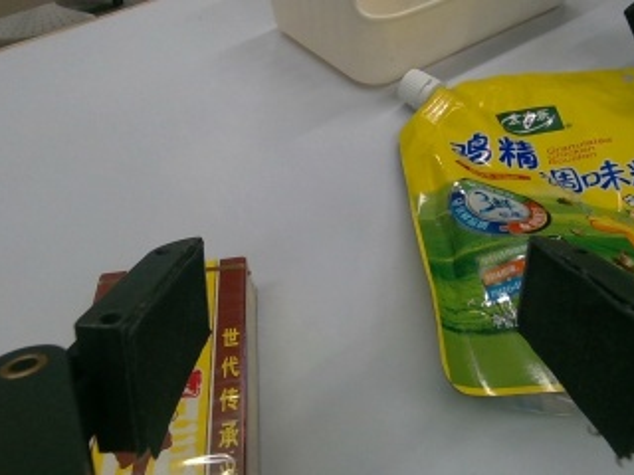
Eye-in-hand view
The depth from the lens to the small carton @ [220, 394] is 14 centimetres.
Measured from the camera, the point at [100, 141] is 26 centimetres away.
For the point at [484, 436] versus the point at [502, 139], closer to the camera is the point at [484, 436].
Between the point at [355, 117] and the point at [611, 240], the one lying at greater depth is the point at [355, 117].
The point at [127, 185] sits 24 centimetres from the camera.
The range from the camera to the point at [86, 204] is 23 centimetres.
